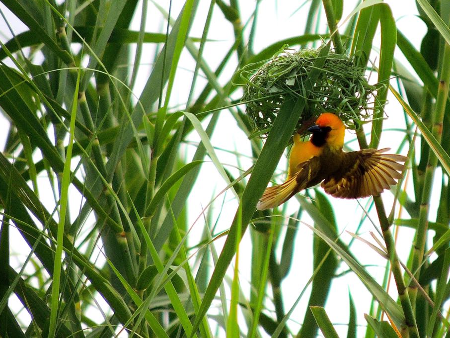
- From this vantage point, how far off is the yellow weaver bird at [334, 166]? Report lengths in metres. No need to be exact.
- About 0.75 m
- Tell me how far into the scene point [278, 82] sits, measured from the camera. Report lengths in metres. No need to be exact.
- About 0.72 m
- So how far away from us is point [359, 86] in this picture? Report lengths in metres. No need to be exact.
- About 0.73 m
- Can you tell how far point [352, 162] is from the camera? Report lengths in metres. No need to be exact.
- About 0.76 m
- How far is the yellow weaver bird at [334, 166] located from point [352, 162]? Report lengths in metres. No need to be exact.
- About 0.02 m
